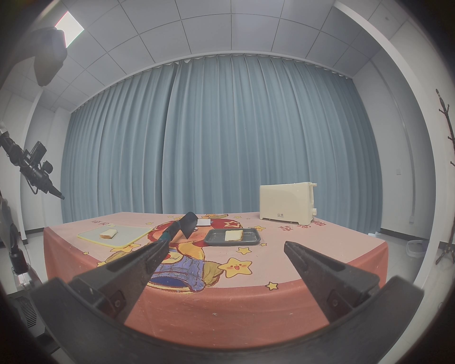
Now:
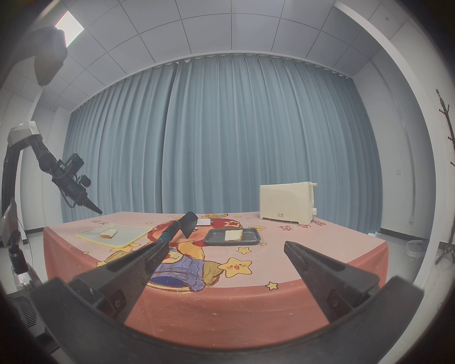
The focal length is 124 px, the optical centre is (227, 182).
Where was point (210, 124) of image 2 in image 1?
[210, 124]
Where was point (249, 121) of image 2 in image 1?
[249, 122]
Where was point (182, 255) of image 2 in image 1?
[182, 255]
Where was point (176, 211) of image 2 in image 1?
[176, 212]
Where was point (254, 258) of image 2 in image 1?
[254, 258]
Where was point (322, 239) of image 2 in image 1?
[322, 240]
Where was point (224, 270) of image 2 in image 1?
[224, 270]
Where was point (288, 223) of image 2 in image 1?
[288, 223]
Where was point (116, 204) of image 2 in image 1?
[117, 204]
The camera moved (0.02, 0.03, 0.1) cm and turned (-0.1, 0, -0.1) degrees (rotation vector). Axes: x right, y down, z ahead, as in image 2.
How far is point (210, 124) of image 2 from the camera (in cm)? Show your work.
In image 1: (210, 124)
Lens distortion: small
Corrected for the turn = (210, 124) rotated by (0.1, 0, 0.1) degrees = (210, 124)
Disparity in x = 210 - 210 = 0 px, too small to triangulate
Depth by eye ~ 127.7 cm
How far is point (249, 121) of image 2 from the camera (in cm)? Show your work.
In image 1: (249, 122)
Lens distortion: too large to triangulate
Depth by eye ~ 125.9 cm
